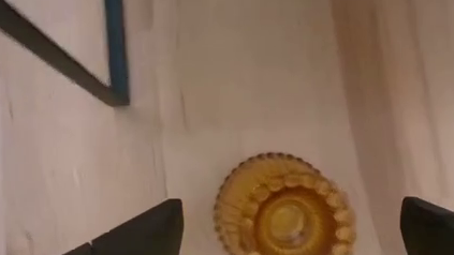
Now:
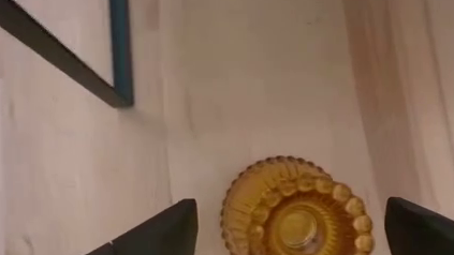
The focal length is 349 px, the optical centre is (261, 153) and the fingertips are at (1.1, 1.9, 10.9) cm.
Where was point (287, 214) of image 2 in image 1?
[276, 208]
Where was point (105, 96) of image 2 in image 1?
[102, 95]
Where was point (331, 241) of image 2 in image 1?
[316, 233]
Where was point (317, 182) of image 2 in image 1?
[302, 178]
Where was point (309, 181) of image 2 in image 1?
[296, 177]
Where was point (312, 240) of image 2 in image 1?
[300, 232]
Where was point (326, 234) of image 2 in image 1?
[313, 226]
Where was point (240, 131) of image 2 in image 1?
[233, 128]
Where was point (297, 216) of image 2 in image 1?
[286, 210]
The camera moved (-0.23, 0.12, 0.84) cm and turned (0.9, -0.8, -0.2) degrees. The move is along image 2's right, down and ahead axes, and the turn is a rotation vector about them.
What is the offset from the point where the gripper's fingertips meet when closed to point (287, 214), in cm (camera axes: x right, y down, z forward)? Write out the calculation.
In image 1: (276, 208)
Lens distortion: small
Without the rotation = (276, 208) rotated by (-0.9, 0.8, 0.2) degrees = (281, 214)
Parallax in x = 281 - 287 = -6 px, too small to triangulate
Estimated depth ~ 10.6 cm
Right of the camera = (x - centre x) * depth / focal length = (287 - 261) * 10.6 / 349 = 0.8 cm
Down from the camera = (y - centre y) * depth / focal length = (214 - 153) * 10.6 / 349 = 1.9 cm
Offset = (right, down, depth) - fingertips = (0.8, 1.9, 10.6) - (1.1, 1.9, 10.9) = (-0.3, 0.0, -0.3) cm
Between the fingers? yes
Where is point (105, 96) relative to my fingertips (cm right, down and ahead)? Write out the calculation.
In image 1: (102, 95)
Lens distortion: small
Without the rotation = (102, 95) rotated by (-0.9, 0.8, 0.2) degrees = (108, 100)
Parallax in y = 100 - 96 = 4 px, too small to triangulate
Estimated depth ~ 17.6 cm
Right of the camera = (x - centre x) * depth / focal length = (105 - 261) * 17.6 / 349 = -7.9 cm
Down from the camera = (y - centre y) * depth / focal length = (96 - 153) * 17.6 / 349 = -2.9 cm
Offset = (right, down, depth) - fingertips = (-7.9, -2.9, 17.6) - (1.1, 1.9, 10.9) = (-9.0, -4.8, 6.7) cm
Between the fingers? no
